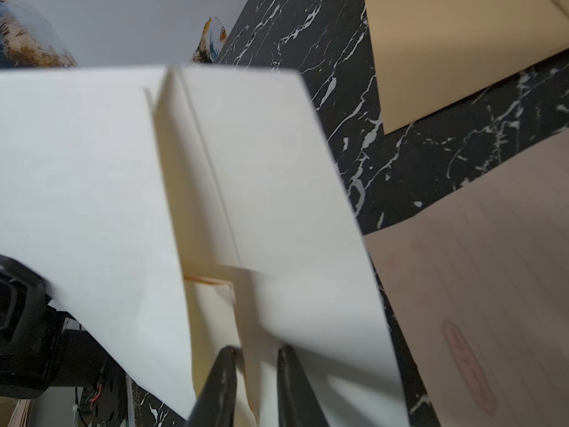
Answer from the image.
<question>Suppose the camera faces due south. Is the white envelope near [132, 179] on the east or west side of the brown envelope near [464, 22]?</question>
<answer>east</answer>
<question>At a constant speed, which of the brown envelope near [464, 22] or the white envelope near [132, 179] would the camera reach later if heading straight for it?</question>
<answer>the brown envelope</answer>
<question>If you guide a person facing the camera toward the white envelope near [132, 179] by clock directions, with 12 straight ahead, is it closer to 3 o'clock or 9 o'clock?</question>
<answer>3 o'clock</answer>
<question>Stretching a string straight from the camera to each, which of the white envelope near [132, 179] or the brown envelope near [464, 22] needs less string?</question>
<answer>the white envelope</answer>
<question>Would a small leftward shift of the gripper, as seen by the wrist camera, take it toward or away from the brown envelope near [464, 22]?</question>
<answer>away from</answer>
